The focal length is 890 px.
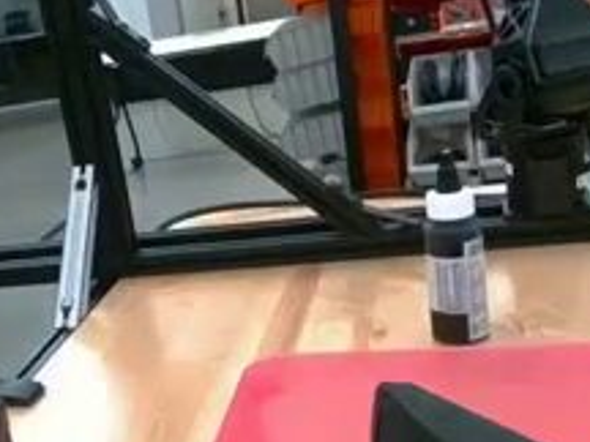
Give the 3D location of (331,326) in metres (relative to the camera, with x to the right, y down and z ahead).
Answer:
(0.022, 0.072, 0.616)

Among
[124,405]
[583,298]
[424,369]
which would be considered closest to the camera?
[424,369]

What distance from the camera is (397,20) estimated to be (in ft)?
7.004

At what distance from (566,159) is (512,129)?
49mm

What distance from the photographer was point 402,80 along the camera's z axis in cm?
215.5

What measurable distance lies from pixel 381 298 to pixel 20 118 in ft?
11.228

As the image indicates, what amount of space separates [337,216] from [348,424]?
0.936 feet

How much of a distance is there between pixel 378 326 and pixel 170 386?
0.477 ft

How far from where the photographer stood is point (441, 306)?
1.793ft

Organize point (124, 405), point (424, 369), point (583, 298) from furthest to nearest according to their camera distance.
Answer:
point (583, 298) → point (124, 405) → point (424, 369)

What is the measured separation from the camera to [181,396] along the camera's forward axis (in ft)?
1.791

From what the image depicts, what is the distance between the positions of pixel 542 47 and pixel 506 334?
0.684 ft

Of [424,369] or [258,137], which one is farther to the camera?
[258,137]

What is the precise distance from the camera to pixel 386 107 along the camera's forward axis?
2.169 meters

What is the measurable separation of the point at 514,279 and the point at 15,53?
345.6cm

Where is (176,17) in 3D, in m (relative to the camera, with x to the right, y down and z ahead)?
(-0.507, -0.851, 3.719)

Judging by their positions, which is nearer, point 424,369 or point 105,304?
point 424,369

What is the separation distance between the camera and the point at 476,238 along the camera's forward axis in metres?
0.536

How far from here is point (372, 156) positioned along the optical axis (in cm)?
221.0

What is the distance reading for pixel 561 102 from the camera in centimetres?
67.2

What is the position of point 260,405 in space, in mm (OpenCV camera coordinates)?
(-18, 89, 429)

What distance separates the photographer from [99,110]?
0.692 m
